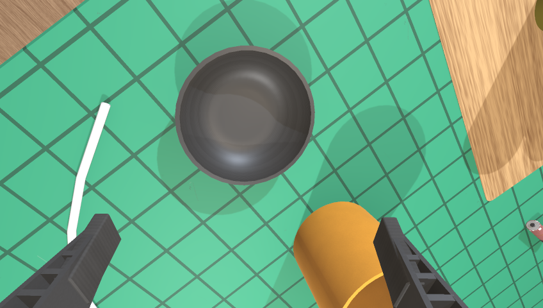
> remaining fingertip advance to the mug at <341, 257>?
Around 5.1 centimetres forward.
> Compute the depth of the battery in camera coordinates.
About 35.3 centimetres.
> Where does the battery sit, left or right, with respect to the gripper?
Going by the photo, right.
> What's the sideways correction so the jaws line up with the mug at <341, 257>?
6.4 centimetres to the right.
